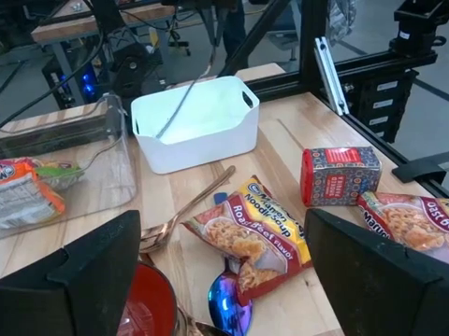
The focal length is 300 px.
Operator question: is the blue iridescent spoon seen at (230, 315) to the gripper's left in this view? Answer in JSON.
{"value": false}
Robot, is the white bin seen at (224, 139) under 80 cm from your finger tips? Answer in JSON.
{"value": true}
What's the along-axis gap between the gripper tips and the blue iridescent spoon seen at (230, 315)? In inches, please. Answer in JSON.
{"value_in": 5.1}
